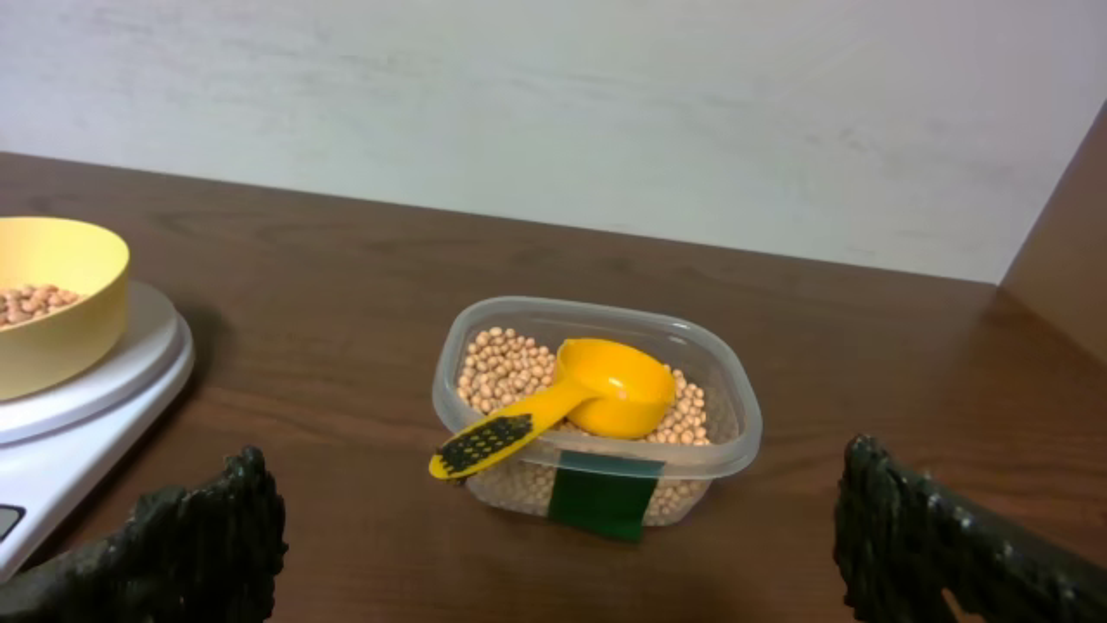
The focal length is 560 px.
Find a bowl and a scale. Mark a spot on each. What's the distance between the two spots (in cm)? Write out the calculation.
Bowl: at (59, 251), depth ≈ 30.9 cm
Scale: at (71, 426), depth ≈ 27.0 cm
Gap across the image ≈ 9.8 cm
Depth gap = 30.9 − 27.0 = 3.9 cm
Straight-line distance = √(gap across the image² + depth gap²) = √(9.8² + 3.9²) = 10.5 cm
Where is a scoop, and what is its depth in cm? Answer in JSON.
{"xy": [613, 390], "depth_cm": 28.4}
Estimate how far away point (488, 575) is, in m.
0.26
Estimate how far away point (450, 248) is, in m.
0.54
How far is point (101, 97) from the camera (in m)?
0.55
